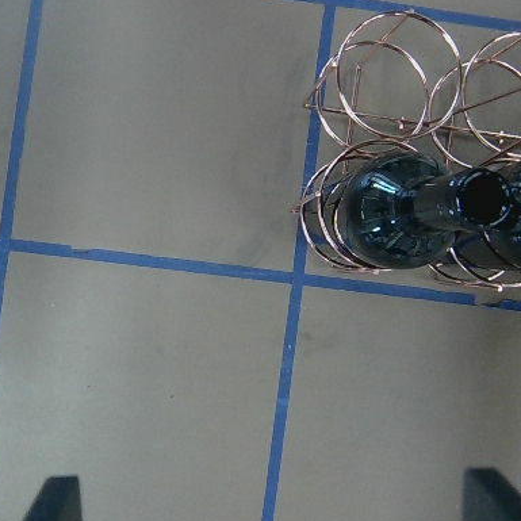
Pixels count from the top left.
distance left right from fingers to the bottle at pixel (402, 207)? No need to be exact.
right: 9 centimetres

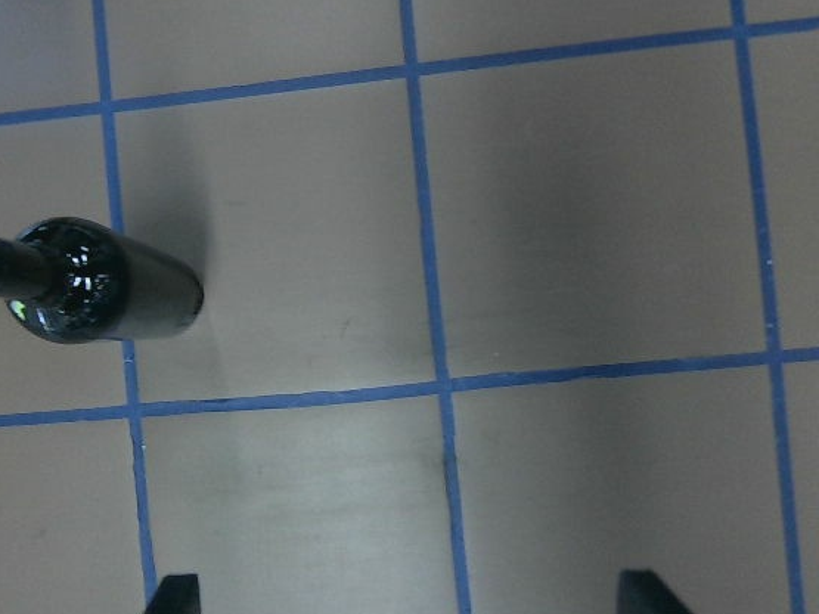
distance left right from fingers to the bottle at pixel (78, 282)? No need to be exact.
left: 15 centimetres

